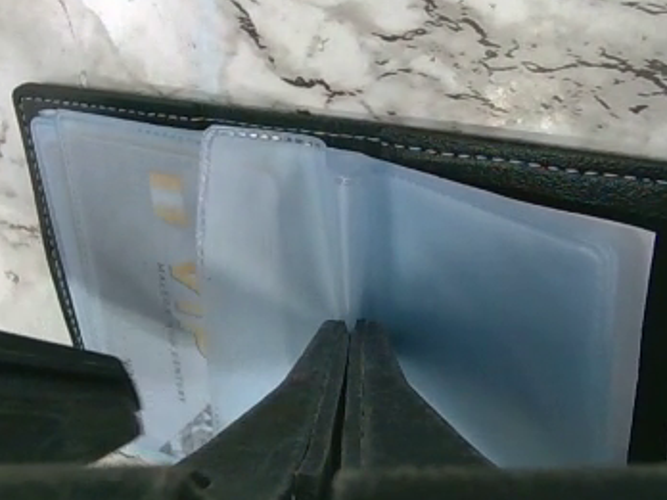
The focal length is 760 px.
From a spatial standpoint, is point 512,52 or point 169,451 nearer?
point 512,52

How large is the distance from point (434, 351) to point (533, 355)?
0.066 feet

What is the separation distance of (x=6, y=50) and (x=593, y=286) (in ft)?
0.497

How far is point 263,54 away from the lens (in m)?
0.143

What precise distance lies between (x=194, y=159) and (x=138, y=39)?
30mm

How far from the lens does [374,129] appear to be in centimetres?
13.4

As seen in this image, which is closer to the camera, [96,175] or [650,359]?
[650,359]

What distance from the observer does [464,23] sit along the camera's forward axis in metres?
0.118

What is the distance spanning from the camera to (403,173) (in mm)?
128

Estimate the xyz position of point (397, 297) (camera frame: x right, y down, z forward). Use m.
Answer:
(0.012, 0.009, 0.136)

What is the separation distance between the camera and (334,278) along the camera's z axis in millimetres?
145

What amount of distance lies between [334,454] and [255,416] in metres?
0.015

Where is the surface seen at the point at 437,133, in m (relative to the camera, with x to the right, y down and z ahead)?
(0.018, -0.020, 0.127)

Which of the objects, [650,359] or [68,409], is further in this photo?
[68,409]

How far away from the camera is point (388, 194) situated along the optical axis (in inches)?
5.14

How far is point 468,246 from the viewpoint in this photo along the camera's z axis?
12.1 centimetres

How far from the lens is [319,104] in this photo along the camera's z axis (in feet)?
0.460

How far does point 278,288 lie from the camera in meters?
0.153

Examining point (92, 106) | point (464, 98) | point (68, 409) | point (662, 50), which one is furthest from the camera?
point (92, 106)

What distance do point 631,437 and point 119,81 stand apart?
12.7cm

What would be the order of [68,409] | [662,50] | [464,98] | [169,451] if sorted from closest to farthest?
[662,50], [464,98], [68,409], [169,451]

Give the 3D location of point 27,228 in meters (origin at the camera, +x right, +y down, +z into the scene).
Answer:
(-0.085, -0.006, 0.214)

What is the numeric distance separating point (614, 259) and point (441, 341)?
37 mm
